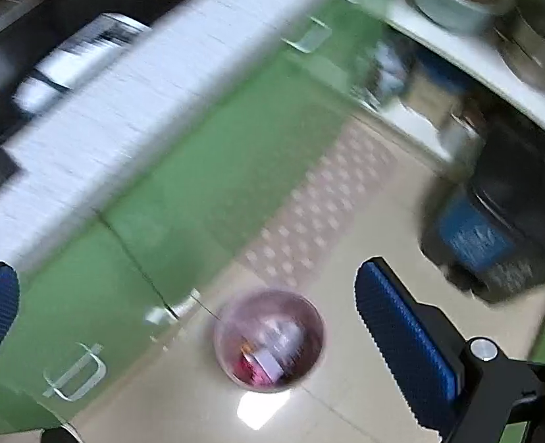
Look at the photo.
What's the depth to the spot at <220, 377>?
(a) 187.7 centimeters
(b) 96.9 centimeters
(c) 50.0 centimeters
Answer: (b) 96.9 centimeters
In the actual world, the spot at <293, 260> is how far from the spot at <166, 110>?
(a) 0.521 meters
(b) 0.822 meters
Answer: (b) 0.822 meters
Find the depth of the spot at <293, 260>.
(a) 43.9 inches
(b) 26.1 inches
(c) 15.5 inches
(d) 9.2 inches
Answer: (a) 43.9 inches
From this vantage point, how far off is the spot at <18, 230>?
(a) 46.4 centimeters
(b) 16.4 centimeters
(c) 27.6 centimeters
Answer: (c) 27.6 centimeters
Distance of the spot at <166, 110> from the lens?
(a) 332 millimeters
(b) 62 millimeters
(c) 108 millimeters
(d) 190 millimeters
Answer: (a) 332 millimeters
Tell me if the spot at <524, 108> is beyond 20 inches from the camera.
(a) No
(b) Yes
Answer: (b) Yes
